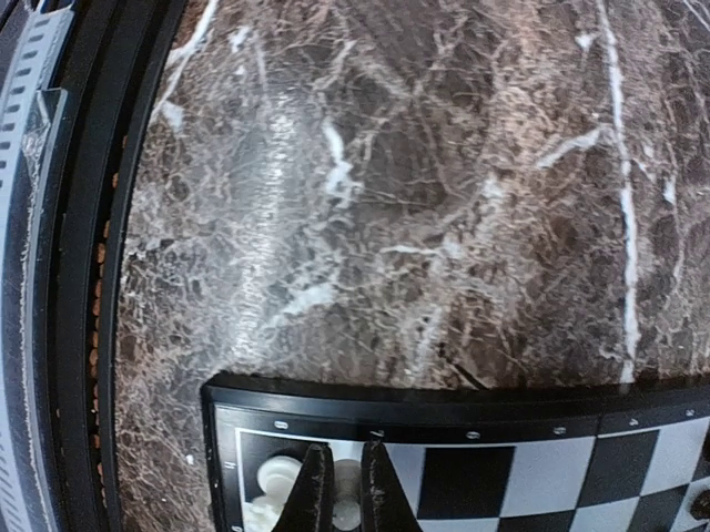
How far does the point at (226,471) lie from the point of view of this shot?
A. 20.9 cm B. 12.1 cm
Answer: B. 12.1 cm
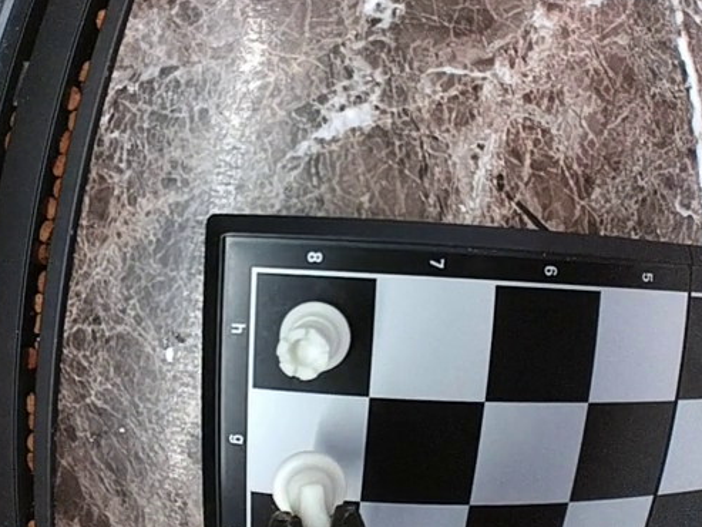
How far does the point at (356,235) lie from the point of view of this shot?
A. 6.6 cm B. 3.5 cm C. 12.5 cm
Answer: C. 12.5 cm
